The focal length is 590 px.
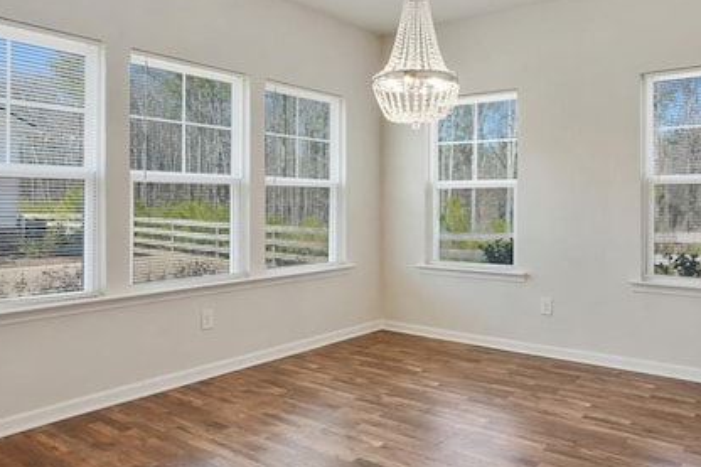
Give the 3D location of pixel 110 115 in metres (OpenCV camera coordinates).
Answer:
(-1.41, -0.71, 3.60)

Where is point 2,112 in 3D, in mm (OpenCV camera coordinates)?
(-1802, -641, 3221)

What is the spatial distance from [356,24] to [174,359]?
3.11 meters

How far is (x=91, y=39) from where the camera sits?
3484 mm

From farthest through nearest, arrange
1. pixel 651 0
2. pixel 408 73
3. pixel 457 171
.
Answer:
1. pixel 457 171
2. pixel 651 0
3. pixel 408 73

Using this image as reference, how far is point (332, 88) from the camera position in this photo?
5007 millimetres

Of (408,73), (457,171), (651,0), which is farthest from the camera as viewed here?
(457,171)

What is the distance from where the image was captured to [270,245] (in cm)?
467

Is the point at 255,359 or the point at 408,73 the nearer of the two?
the point at 408,73

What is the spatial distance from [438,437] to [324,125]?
2.92 metres

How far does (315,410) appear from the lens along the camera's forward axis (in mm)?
3508

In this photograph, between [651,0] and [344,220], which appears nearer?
[651,0]

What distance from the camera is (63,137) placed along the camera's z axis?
11.4 feet

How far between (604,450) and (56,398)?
2883 millimetres

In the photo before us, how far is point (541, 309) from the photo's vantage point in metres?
4.56

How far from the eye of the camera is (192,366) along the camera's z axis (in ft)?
13.6

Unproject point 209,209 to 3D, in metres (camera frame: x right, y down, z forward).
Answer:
(-0.98, -0.18, 4.27)

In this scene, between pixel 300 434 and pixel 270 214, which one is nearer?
pixel 300 434

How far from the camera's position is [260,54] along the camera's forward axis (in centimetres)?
441

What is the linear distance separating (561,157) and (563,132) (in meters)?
0.20

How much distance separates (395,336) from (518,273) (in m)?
1.29

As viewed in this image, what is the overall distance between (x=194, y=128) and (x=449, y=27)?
7.75 feet

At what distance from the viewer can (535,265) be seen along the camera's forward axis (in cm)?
459
